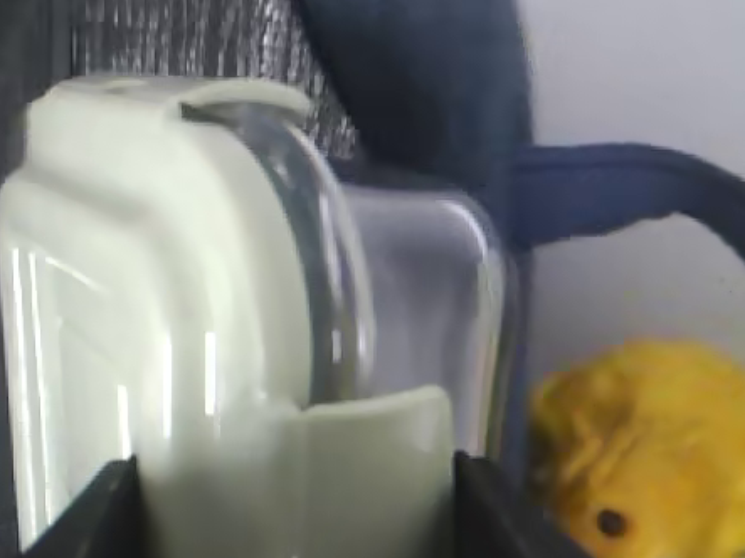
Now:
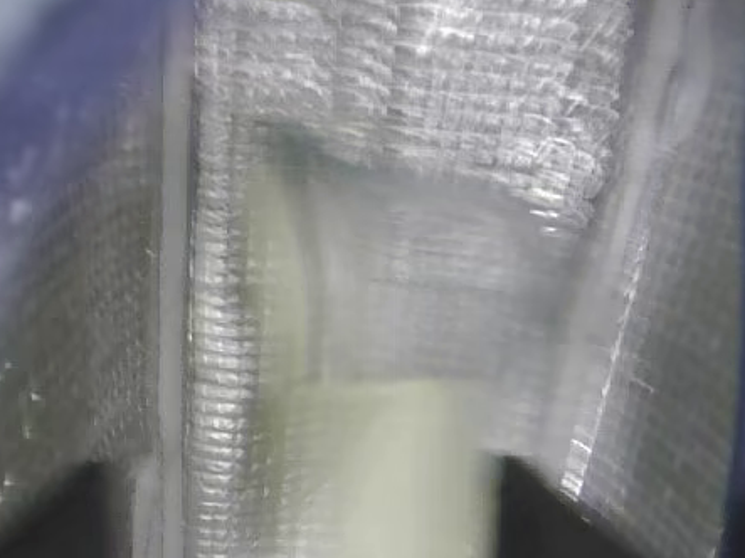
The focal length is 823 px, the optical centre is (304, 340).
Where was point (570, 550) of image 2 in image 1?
on the gripper
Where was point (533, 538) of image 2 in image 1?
on the gripper
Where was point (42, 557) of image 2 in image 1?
on the gripper
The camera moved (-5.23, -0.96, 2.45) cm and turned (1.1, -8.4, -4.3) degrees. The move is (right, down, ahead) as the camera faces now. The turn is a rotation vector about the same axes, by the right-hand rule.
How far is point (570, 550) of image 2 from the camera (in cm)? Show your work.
Same point in image 1: it moves with the camera, so can't triangulate
Depth ≈ 9.2 cm
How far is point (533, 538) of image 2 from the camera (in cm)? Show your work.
Same point in image 1: it moves with the camera, so can't triangulate
Depth ≈ 10.2 cm
